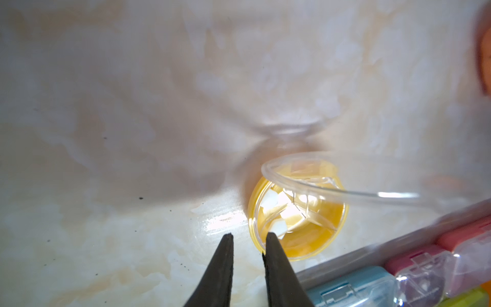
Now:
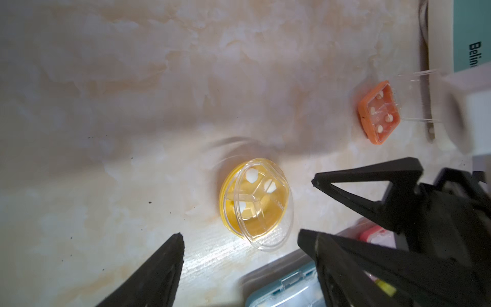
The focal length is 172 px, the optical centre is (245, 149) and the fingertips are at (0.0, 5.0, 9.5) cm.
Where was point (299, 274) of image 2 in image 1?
[348, 289]
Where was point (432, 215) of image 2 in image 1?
out of view
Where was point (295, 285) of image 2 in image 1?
[343, 301]
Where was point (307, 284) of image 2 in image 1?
[360, 301]
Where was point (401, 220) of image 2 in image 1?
out of view
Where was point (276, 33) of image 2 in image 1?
out of view
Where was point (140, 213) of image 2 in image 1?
[130, 211]
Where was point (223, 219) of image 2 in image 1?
[251, 228]
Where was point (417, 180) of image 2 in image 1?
out of view
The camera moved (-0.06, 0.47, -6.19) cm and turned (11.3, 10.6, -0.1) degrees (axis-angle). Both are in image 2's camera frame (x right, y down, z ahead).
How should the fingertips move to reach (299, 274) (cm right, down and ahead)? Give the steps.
In image 1: (348, 289)
Lens distortion: small
Corrected for the turn = (348, 289) rotated by (-11.3, -10.6, 0.1) degrees = (324, 338)
Parallax in y = 338 - 274 = 64 px
Pixels from centre = 338 - 149 = 189 px
Depth = (focal length · move down - pixels from centre · move ahead) / parallax = (172 · 0.47 - 189 · (-6.19)) / 64 = (80.84 - (-1169.91)) / 64 = 1250.75 / 64 = 19.5 cm
Right of the camera ≈ 6.1 cm
Down from the camera ≈ 13.3 cm
From the fingertips = (right, down, depth) - fingertips = (6.1, 13.3, 19.5) - (0.0, 5.0, 9.5) = (6.1, 8.3, 10.0) cm
If I closed now, would that point be between the fingertips? no
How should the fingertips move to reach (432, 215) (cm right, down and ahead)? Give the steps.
In image 1: out of view, so can't triangulate
Depth ≈ 12.6 cm
Right of the camera ≈ 13.7 cm
Down from the camera ≈ 4.6 cm
From the fingertips = (right, down, depth) - fingertips = (13.7, 4.6, 12.6) - (0.0, 5.0, 9.5) = (13.7, -0.4, 3.1) cm
If I closed now, would that point be between the fingertips? no
